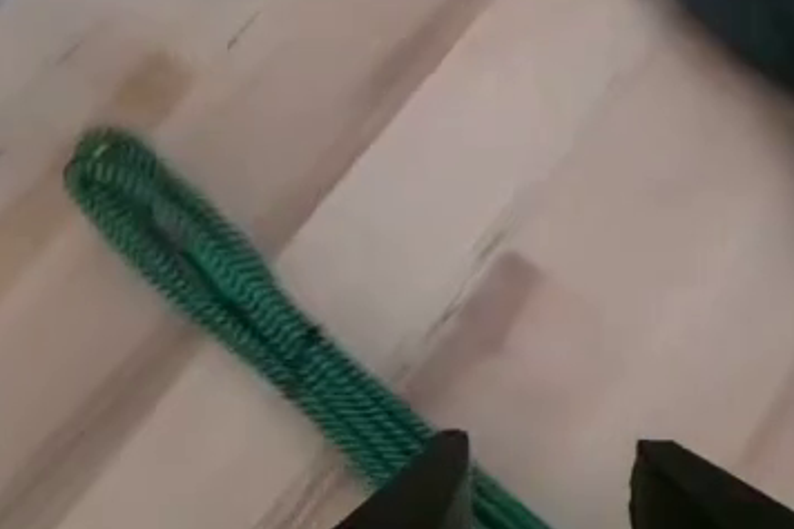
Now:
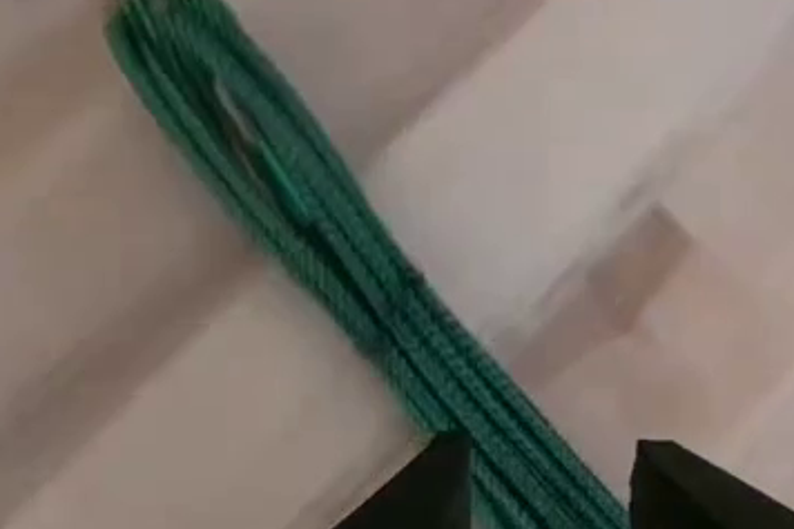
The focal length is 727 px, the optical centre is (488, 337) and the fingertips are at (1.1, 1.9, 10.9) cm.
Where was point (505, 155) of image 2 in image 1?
[383, 229]
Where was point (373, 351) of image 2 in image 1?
[292, 396]
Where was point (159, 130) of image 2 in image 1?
[112, 251]
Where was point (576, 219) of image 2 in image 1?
[446, 268]
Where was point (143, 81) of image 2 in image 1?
[97, 217]
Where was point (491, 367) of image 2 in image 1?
[388, 396]
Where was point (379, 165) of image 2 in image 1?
[287, 251]
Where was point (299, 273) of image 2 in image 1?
[230, 342]
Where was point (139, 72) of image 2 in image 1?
[93, 211]
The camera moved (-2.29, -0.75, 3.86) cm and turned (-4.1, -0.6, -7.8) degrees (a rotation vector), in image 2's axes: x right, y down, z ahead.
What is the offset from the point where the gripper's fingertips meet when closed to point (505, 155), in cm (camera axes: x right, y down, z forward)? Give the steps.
Same point in image 1: (383, 229)
Lens distortion: small
Without the rotation = (383, 229) rotated by (4.1, 0.6, 7.8) degrees = (409, 163)
Disparity in x = 409 - 505 = -96 px
Pixels from centre = 409 - 488 = -79 px
Depth = (focal length × move right - pixels from centre × move ahead) / disparity = (727 × (-2.29) - (-79) × 3.86) / (-96) = (-1664.83 - (-304.94)) / (-96) = -1359.89 / (-96) = 14.2 cm
Right of the camera = (x - centre x) × depth / focal length = (505 - 488) × 14.2 / 727 = 0.3 cm
Down from the camera = (y - centre y) × depth / focal length = (155 - 337) × 14.2 / 727 = -3.6 cm
From the fingertips = (right, down, depth) - fingertips = (0.3, -3.6, 14.2) - (1.1, 1.9, 10.9) = (-0.8, -5.5, 3.3) cm
Is that point where the fingertips would close? no
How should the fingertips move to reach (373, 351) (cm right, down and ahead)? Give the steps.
Same point in image 1: (292, 396)
Lens distortion: small
Without the rotation = (292, 396) rotated by (4.1, 0.6, 7.8) degrees = (298, 317)
Disparity in x = 298 - 373 = -75 px
Pixels from centre = 298 - 488 = -190 px
Depth = (focal length × move right - pixels from centre × move ahead) / disparity = (727 × (-2.29) - (-190) × 3.86) / (-75) = (-1664.83 - (-733.4)) / (-75) = -931.43 / (-75) = 12.4 cm
Right of the camera = (x - centre x) × depth / focal length = (373 - 488) × 12.4 / 727 = -2.0 cm
Down from the camera = (y - centre y) × depth / focal length = (351 - 337) × 12.4 / 727 = 0.2 cm
From the fingertips = (right, down, depth) - fingertips = (-2.0, 0.2, 12.4) - (1.1, 1.9, 10.9) = (-3.1, -1.7, 1.5) cm
Is that point where the fingertips would close? no
